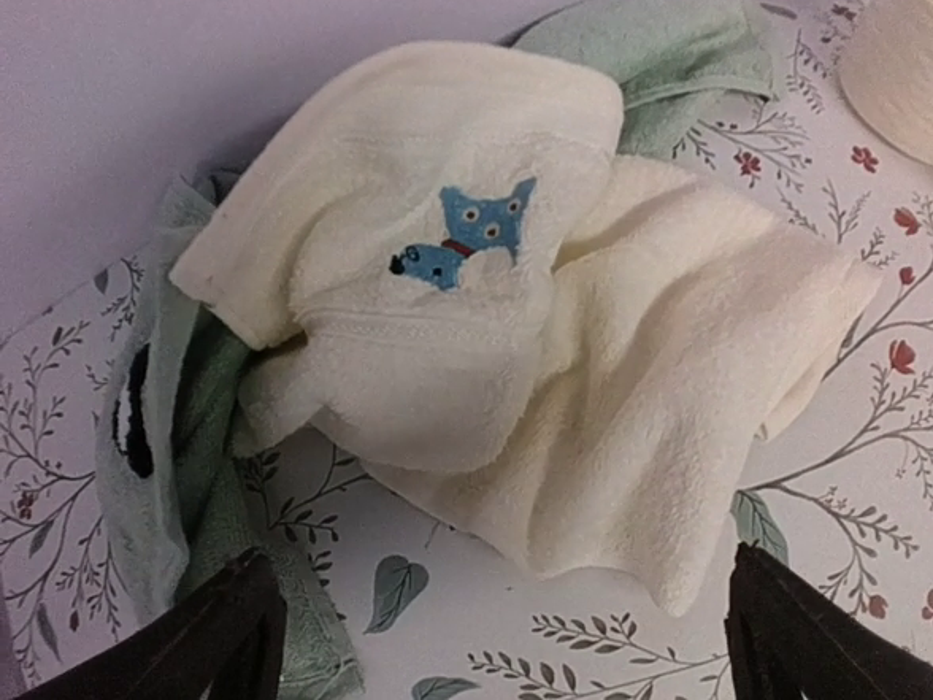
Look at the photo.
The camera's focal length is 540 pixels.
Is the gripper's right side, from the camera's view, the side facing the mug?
yes
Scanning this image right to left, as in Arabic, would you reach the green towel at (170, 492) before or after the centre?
after
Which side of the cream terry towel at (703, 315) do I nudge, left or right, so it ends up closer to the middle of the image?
right
